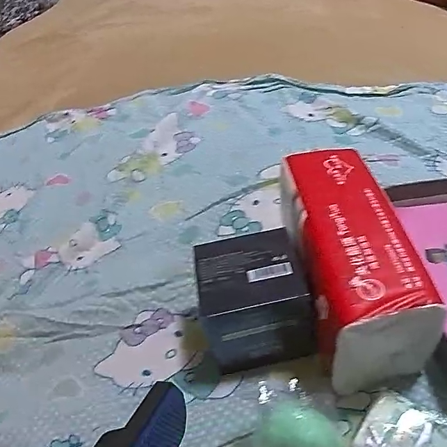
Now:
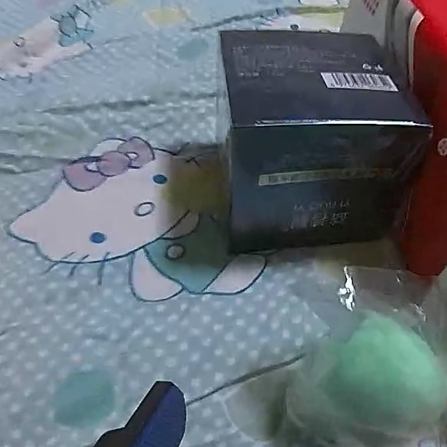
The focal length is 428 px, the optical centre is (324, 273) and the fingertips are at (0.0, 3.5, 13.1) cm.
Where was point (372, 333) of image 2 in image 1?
[282, 413]
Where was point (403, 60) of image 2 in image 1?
[299, 245]
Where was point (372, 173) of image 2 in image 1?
[286, 323]
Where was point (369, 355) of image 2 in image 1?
[279, 425]
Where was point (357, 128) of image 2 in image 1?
[267, 305]
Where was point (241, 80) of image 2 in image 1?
[203, 285]
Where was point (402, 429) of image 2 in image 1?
out of view
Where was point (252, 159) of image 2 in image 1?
[215, 330]
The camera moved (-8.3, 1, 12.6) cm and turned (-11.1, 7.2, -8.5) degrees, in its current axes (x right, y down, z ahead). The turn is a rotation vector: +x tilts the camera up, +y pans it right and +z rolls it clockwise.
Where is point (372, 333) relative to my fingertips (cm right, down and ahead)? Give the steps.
In image 1: (282, 413)
Lens distortion: small
With the camera's turn undone = (282, 413) rotated by (11.1, -7.2, 8.5) degrees = (216, 317)
Parallax in x = 216 - 372 = -156 px
Pixels from centre = 216 - 324 = -108 px
Depth = (focal length × move right - pixels from centre × move ahead) / parallax = (428 × (-8.3) - (-108) × 12.6) / (-156) = (-3552.4 - (-1360.8)) / (-156) = -2191.6 / (-156) = 14.0 cm
Right of the camera = (x - centre x) × depth / focal length = (372 - 324) × 14.0 / 428 = 1.6 cm
Down from the camera = (y - centre y) × depth / focal length = (333 - 273) × 14.0 / 428 = 2.0 cm
Offset = (right, down, depth) - fingertips = (1.6, 2.0, 14.0) - (0.0, 3.5, 13.1) = (1.6, -1.5, 0.9) cm
Between the fingers? maybe
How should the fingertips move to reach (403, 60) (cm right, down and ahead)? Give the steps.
In image 1: (299, 245)
Lens distortion: large, but it mostly cancels out here
With the camera's turn undone = (299, 245) rotated by (11.1, -7.2, 8.5) degrees = (254, 151)
Parallax in x = 254 - 403 = -149 px
Pixels from centre = 254 - 324 = -70 px
Depth = (focal length × move right - pixels from centre × move ahead) / parallax = (428 × (-8.3) - (-70) × 12.6) / (-149) = (-3552.4 - (-882)) / (-149) = -2670.4 / (-149) = 17.9 cm
Right of the camera ≈ 3.7 cm
Down from the camera ≈ -9.9 cm
Offset = (right, down, depth) - fingertips = (3.7, -9.9, 17.9) - (0.0, 3.5, 13.1) = (3.7, -13.4, 4.8) cm
Between the fingers? no
